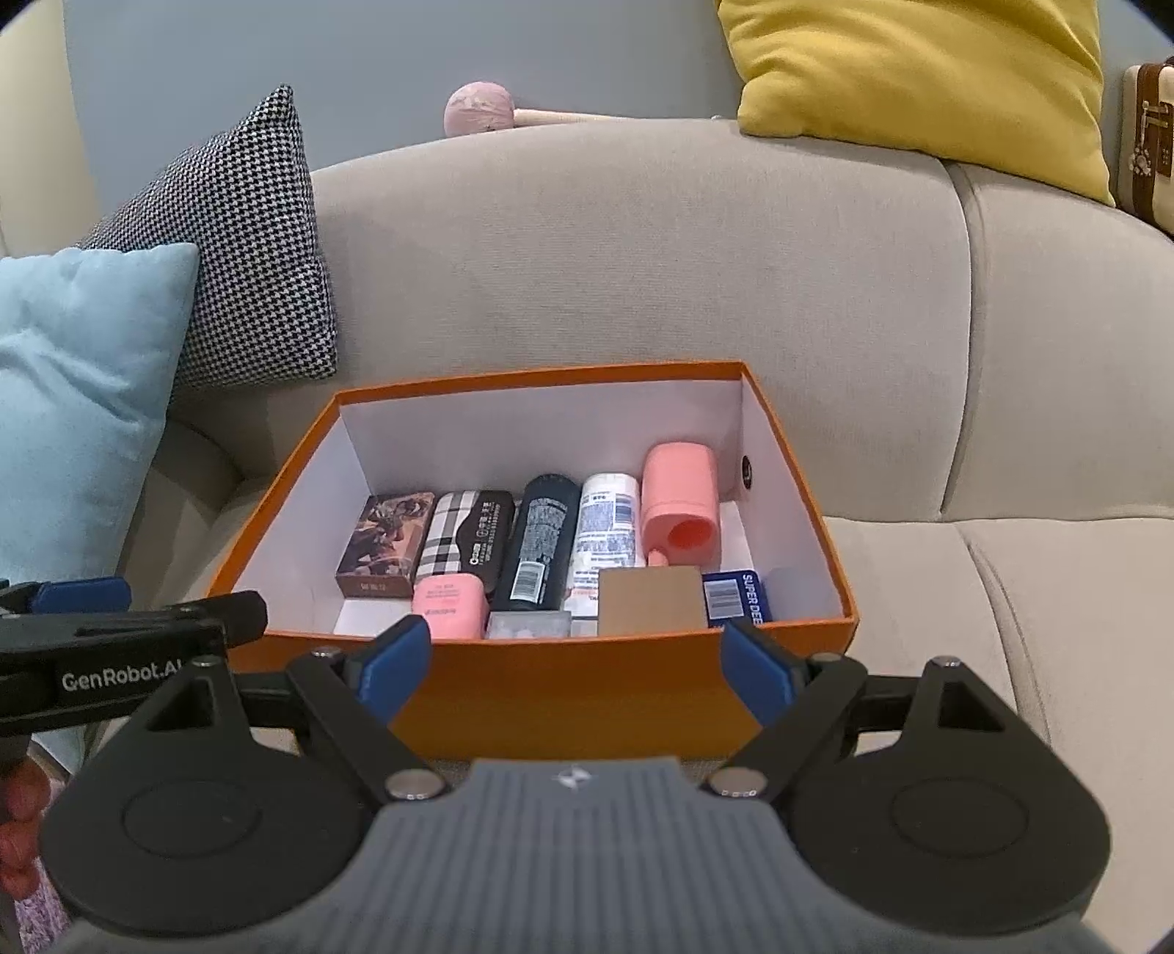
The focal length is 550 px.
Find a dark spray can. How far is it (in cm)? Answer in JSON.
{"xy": [540, 539], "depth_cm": 34.7}
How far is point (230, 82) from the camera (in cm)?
45.0
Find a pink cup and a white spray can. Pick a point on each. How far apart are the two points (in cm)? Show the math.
Pink cup: pixel (677, 508), depth ~ 32.6 cm
White spray can: pixel (604, 530), depth ~ 35.7 cm
Gap across the image ~ 4.5 cm
Depth gap = 35.7 - 32.6 = 3.1 cm
Total distance = sqrt(gap across the image**2 + depth gap**2) = sqrt(4.5**2 + 3.1**2) = 5.5 cm
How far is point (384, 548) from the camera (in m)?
0.366
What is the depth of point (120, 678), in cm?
9.8
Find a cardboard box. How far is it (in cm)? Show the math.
Position in the image: (648, 601)
Edge pixels: (598, 603), (703, 598)
Size in pixels = sqrt((703 - 598)**2 + (603 - 598)**2) = 105 px
Physical size ~ 5.5 cm
Distance from the camera = focal length * physical size / size in pixels = 550 * 5.5 / 105 = 28.8 cm
